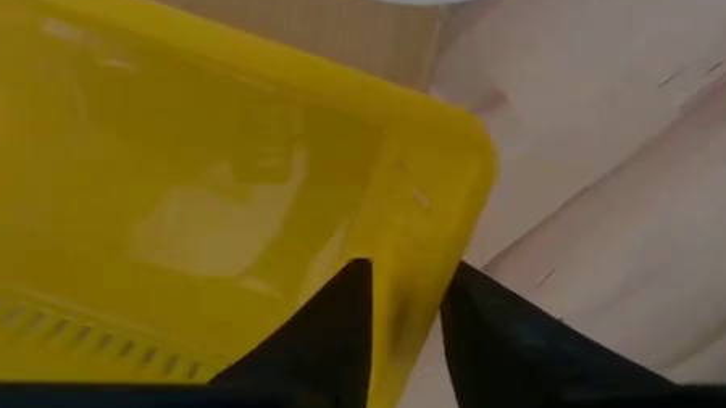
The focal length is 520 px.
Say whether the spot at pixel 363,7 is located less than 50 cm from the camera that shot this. Yes.
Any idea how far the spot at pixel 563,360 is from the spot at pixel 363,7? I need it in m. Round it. Around 0.25 m.
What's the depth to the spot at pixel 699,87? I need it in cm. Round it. Around 28 cm.
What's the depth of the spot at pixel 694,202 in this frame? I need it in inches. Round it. Around 12 in.
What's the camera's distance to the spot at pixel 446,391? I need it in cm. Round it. Around 35 cm.
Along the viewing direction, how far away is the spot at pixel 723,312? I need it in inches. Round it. Around 13 in.
